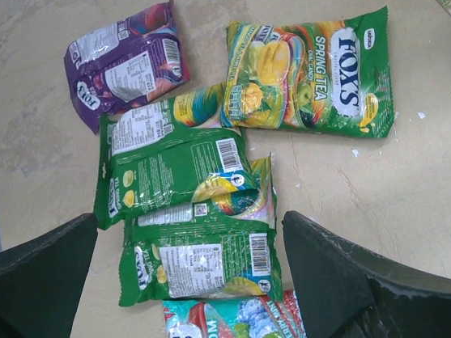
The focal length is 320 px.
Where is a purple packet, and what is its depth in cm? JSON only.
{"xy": [127, 62], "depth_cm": 36.4}
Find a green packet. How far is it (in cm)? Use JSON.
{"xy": [208, 248], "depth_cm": 28.4}
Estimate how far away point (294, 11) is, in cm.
36.0
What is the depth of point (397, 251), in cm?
27.9
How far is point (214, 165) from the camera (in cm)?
29.6
